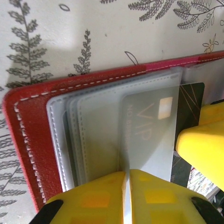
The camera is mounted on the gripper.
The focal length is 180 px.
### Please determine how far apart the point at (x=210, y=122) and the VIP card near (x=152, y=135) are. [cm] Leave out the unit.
4.1

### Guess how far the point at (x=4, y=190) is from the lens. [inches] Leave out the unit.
2.7

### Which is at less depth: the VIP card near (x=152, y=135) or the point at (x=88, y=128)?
point at (x=88, y=128)

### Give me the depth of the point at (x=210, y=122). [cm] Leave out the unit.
10.6

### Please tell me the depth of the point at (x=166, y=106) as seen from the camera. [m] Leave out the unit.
0.092

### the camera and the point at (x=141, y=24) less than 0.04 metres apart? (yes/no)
No

